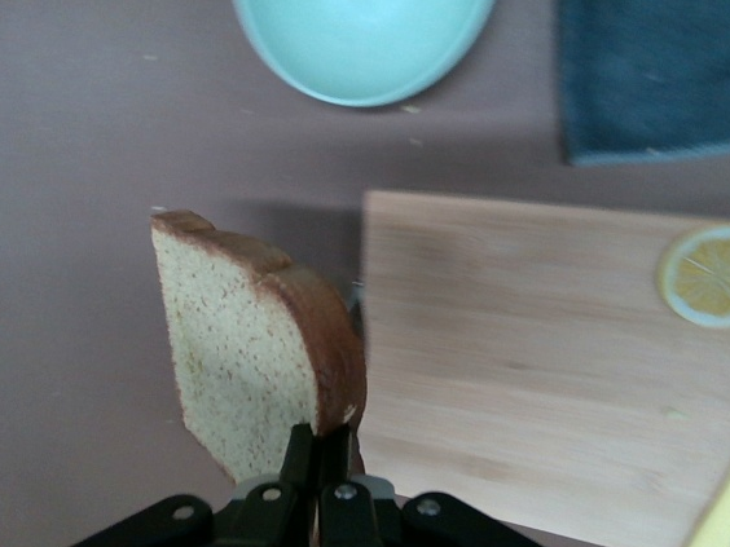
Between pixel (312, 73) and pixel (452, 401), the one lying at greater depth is pixel (452, 401).
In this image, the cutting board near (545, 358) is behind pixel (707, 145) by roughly 58mm.
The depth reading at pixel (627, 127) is 273mm.
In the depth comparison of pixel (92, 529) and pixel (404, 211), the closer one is pixel (404, 211).
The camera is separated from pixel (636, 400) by 316mm.
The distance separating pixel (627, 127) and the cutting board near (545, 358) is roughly 146mm.
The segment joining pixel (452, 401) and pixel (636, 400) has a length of 116mm.
